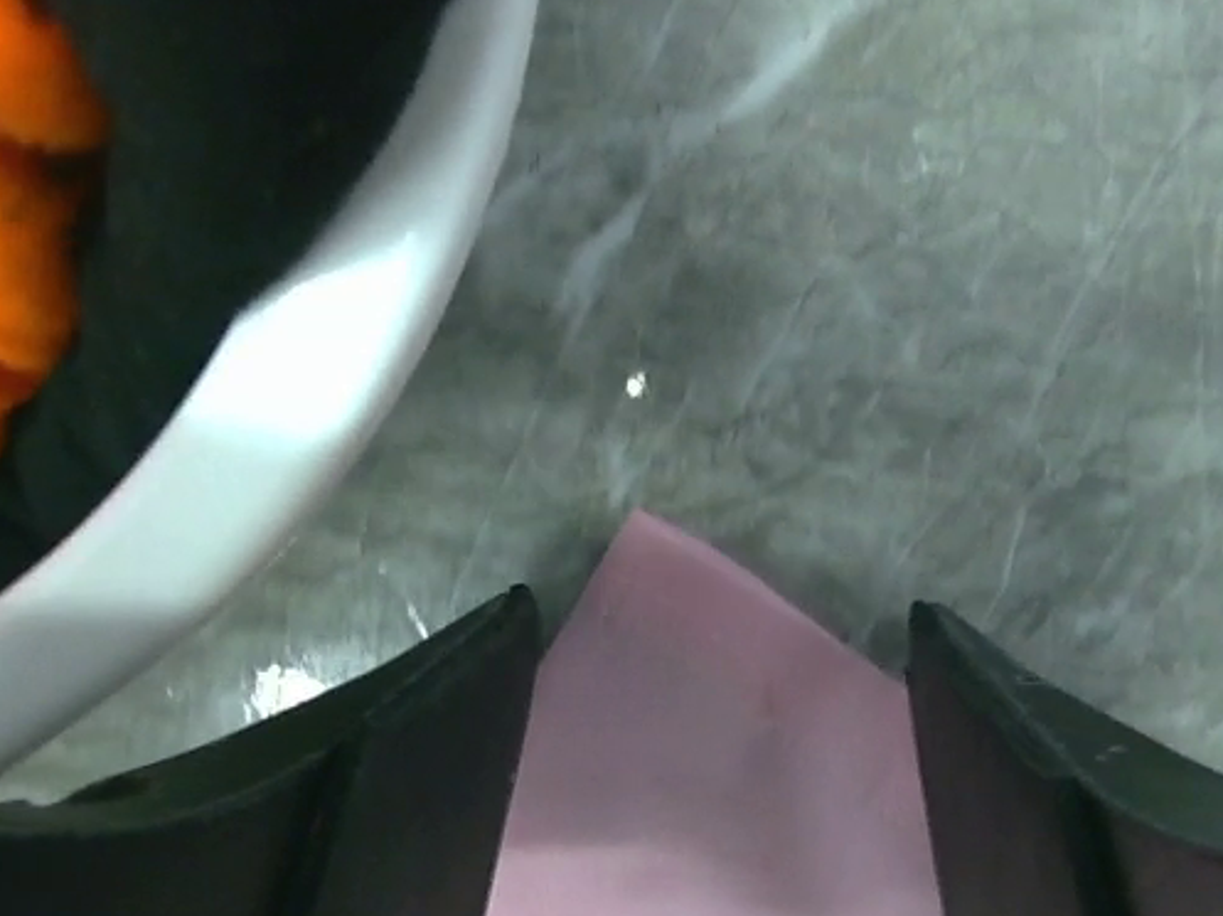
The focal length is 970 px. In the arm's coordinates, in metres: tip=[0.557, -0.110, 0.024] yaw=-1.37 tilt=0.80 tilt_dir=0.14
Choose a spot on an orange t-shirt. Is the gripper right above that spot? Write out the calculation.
Orange t-shirt: pixel (40, 116)
Going straight down, the gripper lands at: (718, 611)
Offset right in the image: about -0.040 m
Offset up in the image: about 0.047 m
Image right, in the arm's axes = (cos(yaw), sin(yaw)) = (cos(-1.37), sin(-1.37)) = (0.199, -0.980)
Image up, in the arm's axes = (-sin(yaw), cos(yaw)) = (0.980, 0.199)
Move = offset right * image right + offset up * image up = -0.040 * (0.199, -0.980) + 0.047 * (0.980, 0.199) = (0.038, 0.049) m
Goal = tip + move = (0.557, -0.110) + (0.038, 0.049) = (0.595, -0.061) m
Length of the move = sqrt(0.038^2 + 0.049^2) = 0.062 m
Lined up (within 0.02 m)? 0.062 >= 0.02, so no
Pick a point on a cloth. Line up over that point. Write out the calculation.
Cloth: pixel (714, 914)
Going straight down, the gripper lands at: (718, 611)
Offset right in the image: about -0.001 m
Offset up in the image: about -0.053 m
Image right, in the arm's axes = (cos(yaw), sin(yaw)) = (cos(-1.37), sin(-1.37)) = (0.199, -0.980)
Image up, in the arm's axes = (-sin(yaw), cos(yaw)) = (0.980, 0.199)
Move = offset right * image right + offset up * image up = -0.001 * (0.199, -0.980) + (-0.053) * (0.980, 0.199) = (-0.052, -0.010) m
Goal = tip + move = (0.557, -0.110) + (-0.052, -0.010) = (0.505, -0.120) m
Length of the move = sqrt((-0.052)^2 + (-0.010)^2) = 0.053 m
Lined up already (within 0.02 m)? 0.053 >= 0.02, so no
